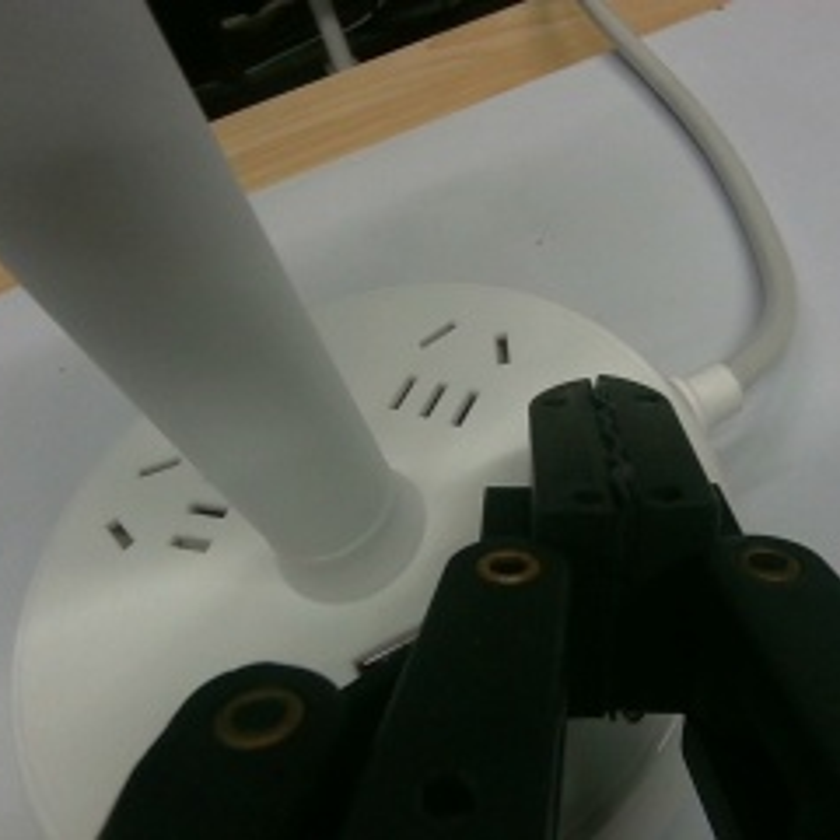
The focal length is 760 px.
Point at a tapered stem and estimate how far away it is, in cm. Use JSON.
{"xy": [131, 225], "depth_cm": 6.6}
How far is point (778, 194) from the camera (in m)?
0.196
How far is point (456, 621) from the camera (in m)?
0.065
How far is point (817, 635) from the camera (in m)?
0.061
